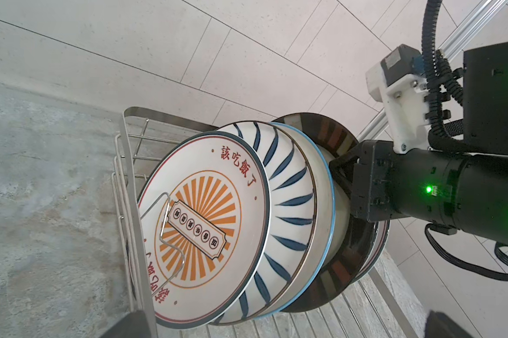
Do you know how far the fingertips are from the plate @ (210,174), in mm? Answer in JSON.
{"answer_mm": 238}
